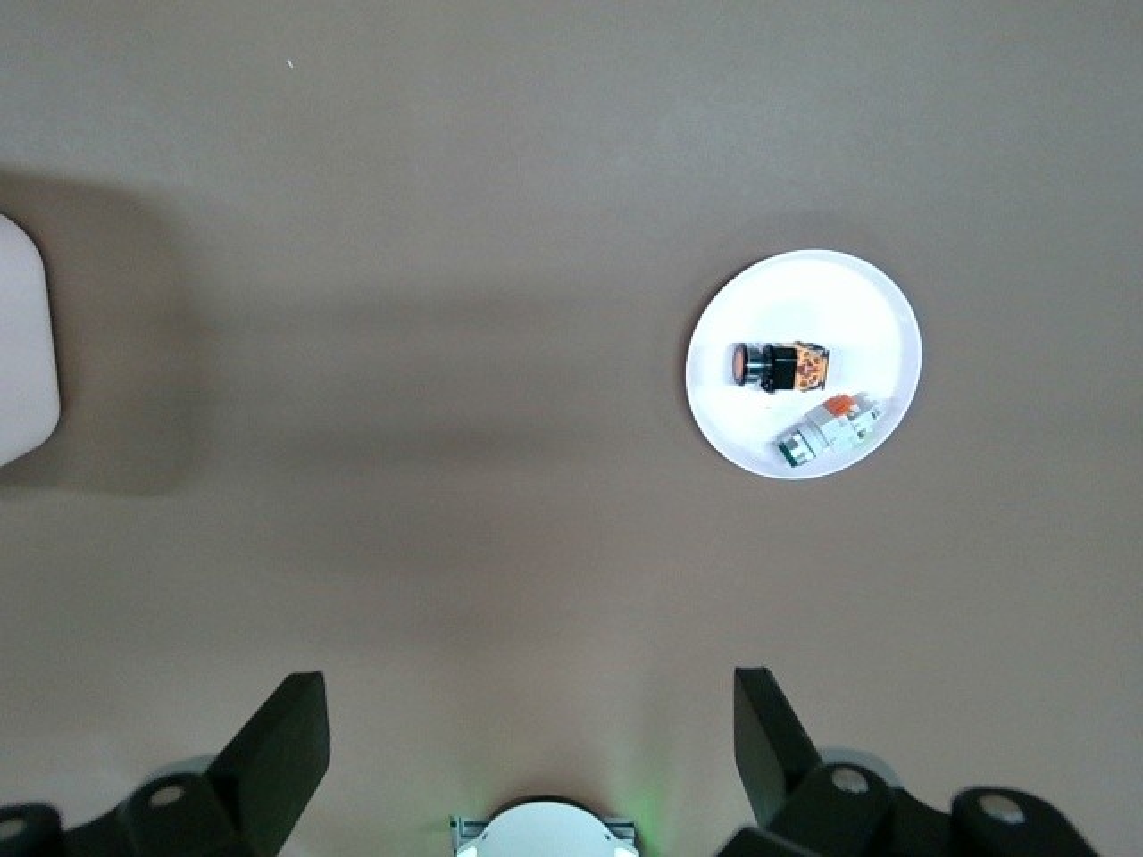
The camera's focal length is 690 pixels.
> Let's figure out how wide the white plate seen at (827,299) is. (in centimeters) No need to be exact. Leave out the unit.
18
